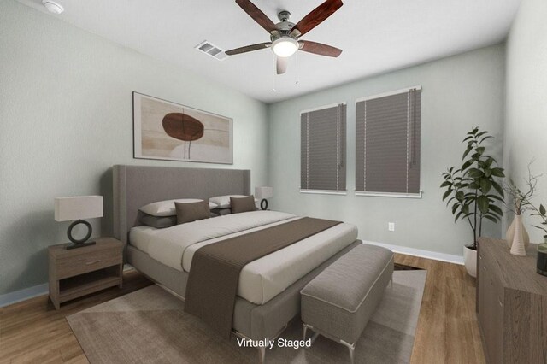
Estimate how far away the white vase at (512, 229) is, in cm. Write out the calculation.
Edge pixels: (515, 215), (526, 248)
Real size ≈ 23.4 cm
Apparent size = √((526 - 515)² + (248 - 215)²) = 35 px
Focal length ≈ 230 px
Depth = focal length × real size / apparent size = 230 × 23.4 / 35 = 153.8 cm
